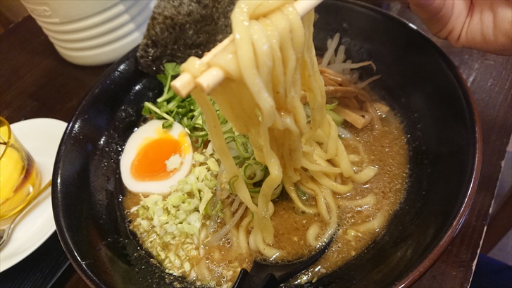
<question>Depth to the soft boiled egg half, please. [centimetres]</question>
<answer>The soft boiled egg half sits about 30.6 cm away.</answer>
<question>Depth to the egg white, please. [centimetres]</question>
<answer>The egg white sits about 31.1 cm away.</answer>
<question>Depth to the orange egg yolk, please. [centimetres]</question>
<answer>The orange egg yolk sits about 30.5 cm away.</answer>
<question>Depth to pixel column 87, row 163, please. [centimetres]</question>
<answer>Pixel column 87, row 163 sits about 29.4 cm away.</answer>
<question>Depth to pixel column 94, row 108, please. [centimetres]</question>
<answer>Pixel column 94, row 108 sits about 30.8 cm away.</answer>
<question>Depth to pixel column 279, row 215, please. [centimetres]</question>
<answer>Pixel column 279, row 215 sits about 27.3 cm away.</answer>
